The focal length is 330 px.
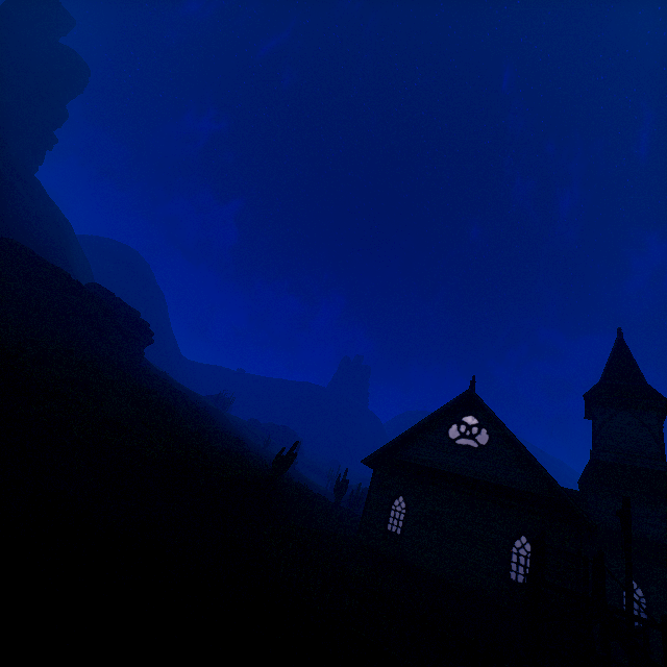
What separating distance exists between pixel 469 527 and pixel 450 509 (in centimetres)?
114

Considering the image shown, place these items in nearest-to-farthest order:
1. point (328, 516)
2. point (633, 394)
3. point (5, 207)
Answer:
point (633, 394), point (328, 516), point (5, 207)

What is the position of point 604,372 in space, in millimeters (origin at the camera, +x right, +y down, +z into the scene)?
(18469, 2659, 22688)

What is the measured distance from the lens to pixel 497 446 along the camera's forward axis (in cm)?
1738

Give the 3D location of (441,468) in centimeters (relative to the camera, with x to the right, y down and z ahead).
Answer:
(591, 739, 1827)

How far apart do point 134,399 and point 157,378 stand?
1998 cm

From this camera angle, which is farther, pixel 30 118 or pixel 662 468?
pixel 30 118

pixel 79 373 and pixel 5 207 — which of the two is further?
pixel 5 207

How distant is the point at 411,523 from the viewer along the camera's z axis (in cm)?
1758

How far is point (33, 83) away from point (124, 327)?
50886mm

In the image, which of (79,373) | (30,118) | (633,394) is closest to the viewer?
(79,373)

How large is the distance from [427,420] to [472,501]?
4.54 m

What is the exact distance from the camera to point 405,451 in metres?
19.8

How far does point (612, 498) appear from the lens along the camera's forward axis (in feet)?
60.6

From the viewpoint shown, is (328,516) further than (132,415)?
Yes

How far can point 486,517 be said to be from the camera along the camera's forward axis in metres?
16.0

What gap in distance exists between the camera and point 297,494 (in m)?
24.6

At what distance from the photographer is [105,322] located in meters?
32.8

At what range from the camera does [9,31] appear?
5328 centimetres

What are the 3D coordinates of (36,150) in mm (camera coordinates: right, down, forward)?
(-49037, -30250, 55156)

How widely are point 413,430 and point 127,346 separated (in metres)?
31.7

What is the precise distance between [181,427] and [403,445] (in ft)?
46.6

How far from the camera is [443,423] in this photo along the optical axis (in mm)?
19516
